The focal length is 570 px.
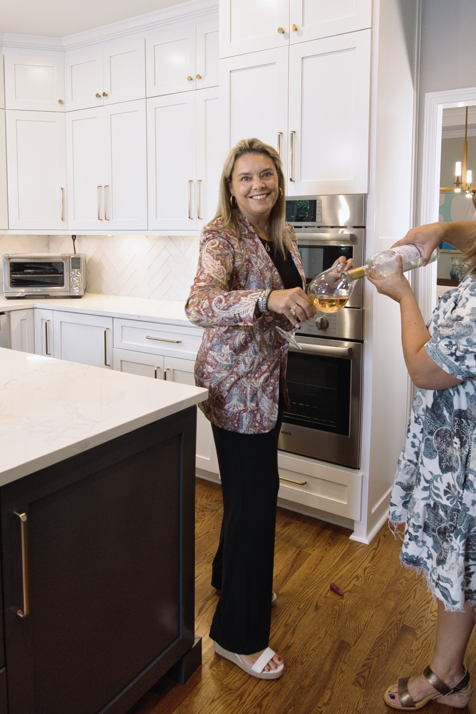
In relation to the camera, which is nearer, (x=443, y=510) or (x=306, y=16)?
(x=443, y=510)

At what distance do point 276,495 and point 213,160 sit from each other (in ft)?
6.92

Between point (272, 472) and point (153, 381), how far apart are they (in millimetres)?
451

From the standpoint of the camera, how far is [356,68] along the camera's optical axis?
229cm

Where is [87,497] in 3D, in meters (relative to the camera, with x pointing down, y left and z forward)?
(0.32, 0.35, 1.37)

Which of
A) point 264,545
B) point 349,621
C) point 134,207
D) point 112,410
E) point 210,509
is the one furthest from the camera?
point 134,207

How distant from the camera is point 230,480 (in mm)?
1765

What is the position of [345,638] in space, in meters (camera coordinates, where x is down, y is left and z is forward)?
(0.95, -0.37, 2.09)

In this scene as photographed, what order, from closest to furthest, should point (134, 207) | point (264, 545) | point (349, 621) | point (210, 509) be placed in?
point (264, 545) → point (349, 621) → point (210, 509) → point (134, 207)

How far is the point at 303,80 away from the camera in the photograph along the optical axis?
244 centimetres

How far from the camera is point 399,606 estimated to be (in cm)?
227

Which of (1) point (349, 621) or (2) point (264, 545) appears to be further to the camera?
(1) point (349, 621)

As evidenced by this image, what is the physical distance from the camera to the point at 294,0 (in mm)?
2392

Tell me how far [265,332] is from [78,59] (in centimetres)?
304

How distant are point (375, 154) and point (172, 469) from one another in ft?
5.16

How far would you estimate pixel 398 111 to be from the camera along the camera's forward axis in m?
2.54

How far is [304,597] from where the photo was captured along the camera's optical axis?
2.31 metres

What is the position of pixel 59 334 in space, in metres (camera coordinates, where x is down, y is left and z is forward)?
(-0.17, 1.17, 3.71)

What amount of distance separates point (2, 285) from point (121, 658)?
321 centimetres

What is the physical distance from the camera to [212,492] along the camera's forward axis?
3202 millimetres

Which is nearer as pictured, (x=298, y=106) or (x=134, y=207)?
(x=298, y=106)

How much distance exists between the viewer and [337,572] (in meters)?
2.47

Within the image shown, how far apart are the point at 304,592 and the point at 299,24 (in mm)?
2398
